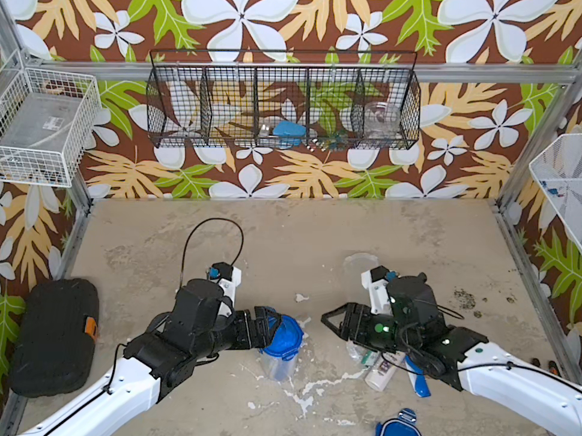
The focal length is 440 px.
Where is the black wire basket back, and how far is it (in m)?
(227, 98), 1.016 m
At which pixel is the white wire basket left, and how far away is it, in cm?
(32, 126), 86.8 cm
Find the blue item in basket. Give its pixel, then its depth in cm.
(289, 131), 96.0 cm
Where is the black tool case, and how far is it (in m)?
(57, 336), 0.900 m
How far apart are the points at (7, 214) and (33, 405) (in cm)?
39.5
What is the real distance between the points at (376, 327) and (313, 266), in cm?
36.9
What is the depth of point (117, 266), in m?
1.092
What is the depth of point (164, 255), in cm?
111.4
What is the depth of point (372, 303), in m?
0.770
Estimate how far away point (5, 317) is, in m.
0.913
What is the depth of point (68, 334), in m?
0.905
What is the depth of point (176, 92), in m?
0.972
